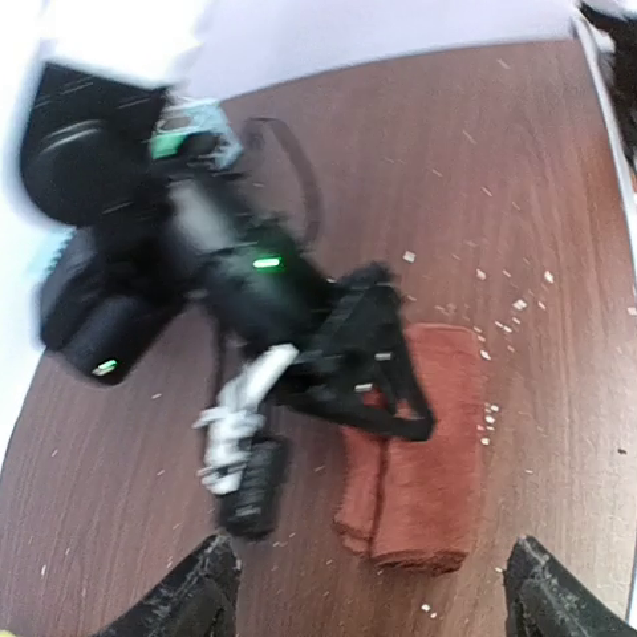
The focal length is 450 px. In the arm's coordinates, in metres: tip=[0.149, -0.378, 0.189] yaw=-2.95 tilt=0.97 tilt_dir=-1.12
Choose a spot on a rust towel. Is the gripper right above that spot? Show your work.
Rust towel: at (408, 514)
Going straight down, the gripper lands at: (470, 556)
Error right in the picture: about -0.032 m
Error up in the picture: about 0.026 m
Picture right, in the arm's axes = (cos(yaw), sin(yaw)) = (cos(-2.95), sin(-2.95)) = (-0.982, -0.190)
Picture up, in the arm's axes = (-sin(yaw), cos(yaw)) = (0.190, -0.982)
Move = error right * picture right + error up * picture up = -0.032 * (-0.982, -0.190) + 0.026 * (0.190, -0.982) = (0.036, -0.019) m
Goal = tip + move = (0.149, -0.378) + (0.036, -0.019) = (0.185, -0.397) m
Distance to move = sqrt(0.036^2 + (-0.019)^2) = 0.041 m
Lined up (within 0.02 m)? 0.041 >= 0.02, so no
